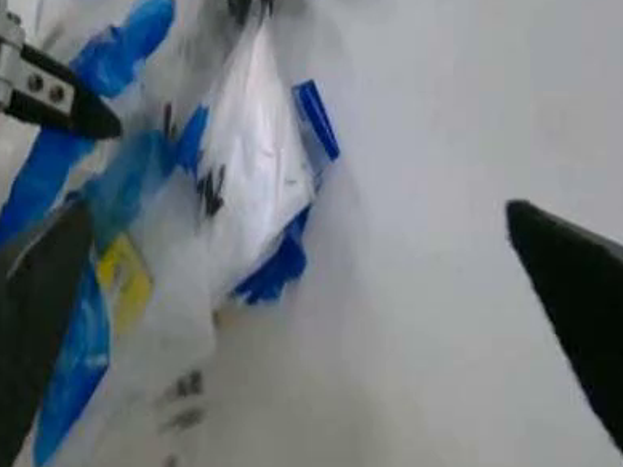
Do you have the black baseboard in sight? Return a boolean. false
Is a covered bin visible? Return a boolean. false
